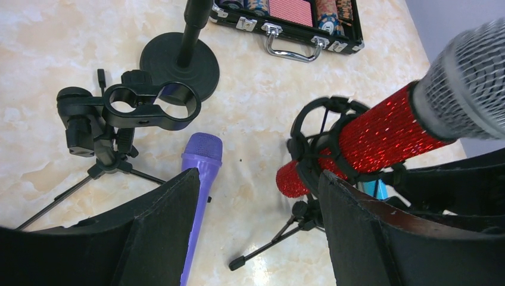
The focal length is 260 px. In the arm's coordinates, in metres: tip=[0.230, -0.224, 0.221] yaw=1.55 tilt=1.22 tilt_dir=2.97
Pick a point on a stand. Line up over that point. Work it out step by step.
Stand: at (177, 59)
Going straight down, the gripper lands at: (193, 205)
Offset right in the image ≈ -0.043 m
Offset up in the image ≈ 0.187 m
Image right, in the arm's axes = (cos(yaw), sin(yaw)) = (cos(1.55), sin(1.55)) = (0.021, 1.000)
Image up, in the arm's axes = (-sin(yaw), cos(yaw)) = (-1.000, 0.021)
Move = offset right × image right + offset up × image up = -0.043 × (0.021, 1.000) + 0.187 × (-1.000, 0.021) = (-0.188, -0.039) m
Goal = tip + move = (0.230, -0.224) + (-0.188, -0.039) = (0.042, -0.263) m
Distance to move = √((-0.188)² + (-0.039)²) = 0.192 m
Lined up already (within 0.02 m)? 0.192 ≥ 0.02, so no
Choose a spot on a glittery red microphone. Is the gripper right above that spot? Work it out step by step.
Glittery red microphone: at (444, 109)
Going straight down, the gripper lands at: (193, 205)
Offset right in the image ≈ 0.058 m
Offset up in the image ≈ 0.021 m
Image right, in the arm's axes = (cos(yaw), sin(yaw)) = (cos(1.55), sin(1.55)) = (0.021, 1.000)
Image up, in the arm's axes = (-sin(yaw), cos(yaw)) = (-1.000, 0.021)
Move = offset right × image right + offset up × image up = 0.058 × (0.021, 1.000) + 0.021 × (-1.000, 0.021) = (-0.020, 0.058) m
Goal = tip + move = (0.230, -0.224) + (-0.020, 0.058) = (0.210, -0.166) m
Distance to move = √((-0.020)² + 0.058²) = 0.061 m
Lined up (within 0.02 m)? 0.061 ≥ 0.02, so no
